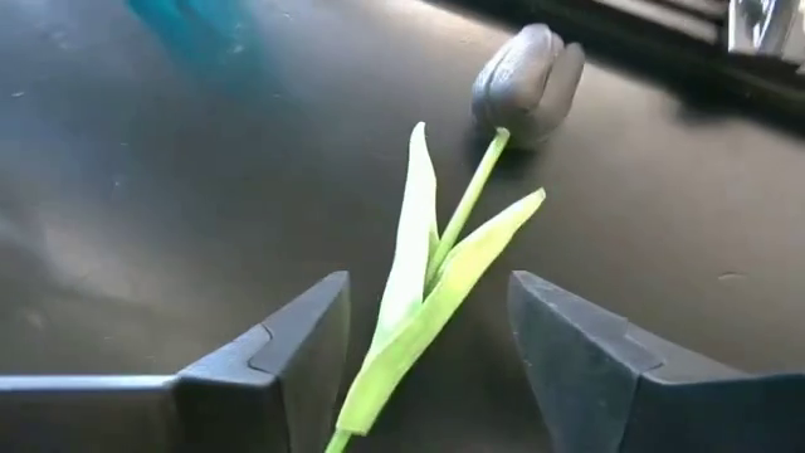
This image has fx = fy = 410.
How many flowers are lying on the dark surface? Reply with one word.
One
Is 0.5 inches more than the distance from the fingertips to the leaves located at (421, 272)?
no
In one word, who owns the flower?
Unknown
sideways + vertical offset from gripper axis to the dark tulip located at (528, 69)
Tell me briefly.
1.3 inches right and 2.2 inches up, then it's aligned.
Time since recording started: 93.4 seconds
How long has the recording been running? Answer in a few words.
93.4 seconds
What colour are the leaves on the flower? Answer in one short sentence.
The leaves are light green.
